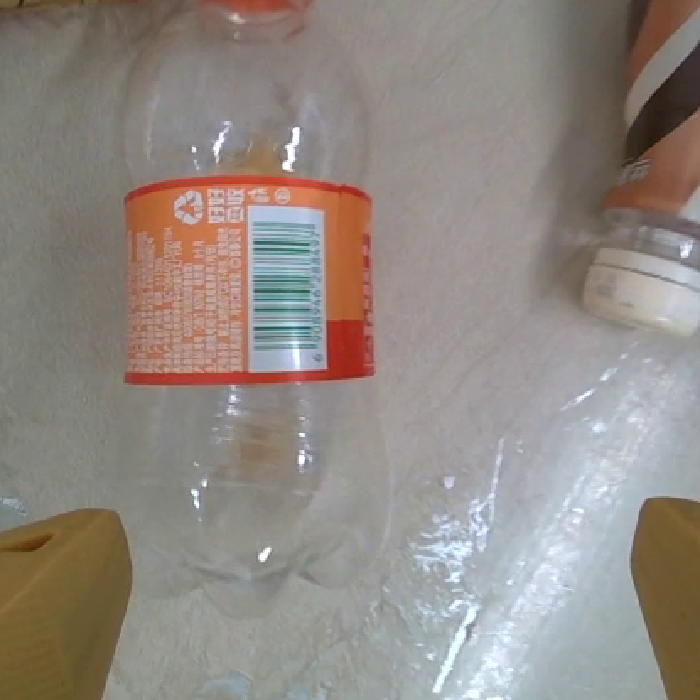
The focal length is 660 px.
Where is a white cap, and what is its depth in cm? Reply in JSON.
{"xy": [633, 287], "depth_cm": 17.5}
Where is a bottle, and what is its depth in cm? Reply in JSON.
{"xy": [258, 456], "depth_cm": 14.3}
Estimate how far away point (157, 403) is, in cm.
13.7
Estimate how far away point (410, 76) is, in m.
0.199
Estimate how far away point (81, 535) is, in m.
0.082
